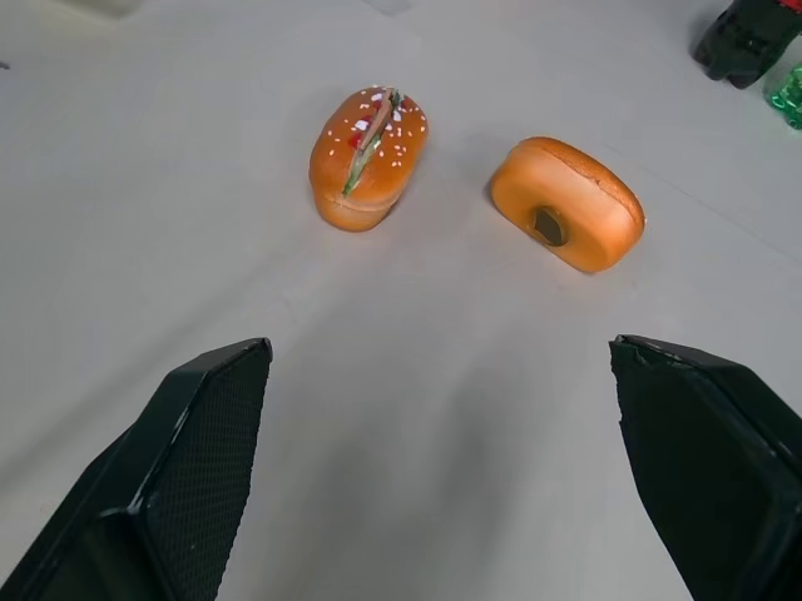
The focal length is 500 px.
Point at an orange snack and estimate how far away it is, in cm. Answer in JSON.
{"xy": [549, 188], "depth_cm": 24.6}
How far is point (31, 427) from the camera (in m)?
0.157
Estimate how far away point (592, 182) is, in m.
0.243
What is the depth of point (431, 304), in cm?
22.2
